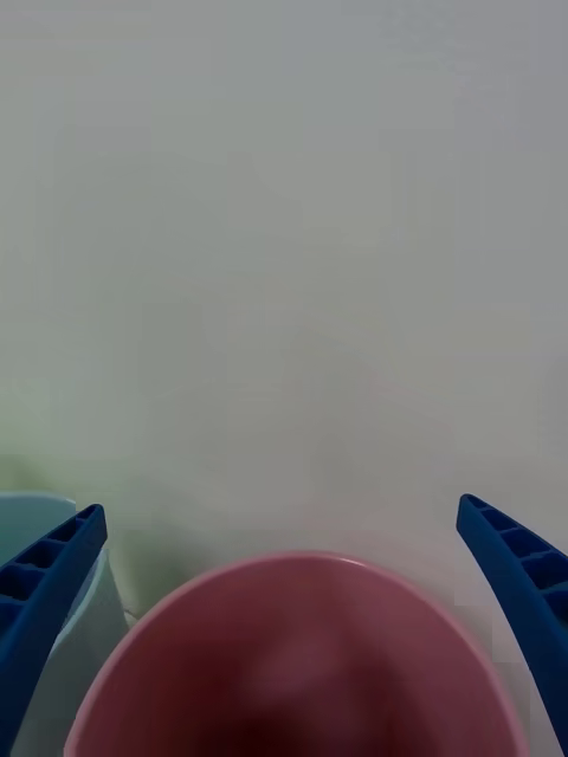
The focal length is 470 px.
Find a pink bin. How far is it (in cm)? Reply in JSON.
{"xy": [290, 655], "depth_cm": 26.3}
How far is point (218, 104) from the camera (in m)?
0.20
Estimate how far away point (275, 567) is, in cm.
24.4
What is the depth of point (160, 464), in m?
0.31
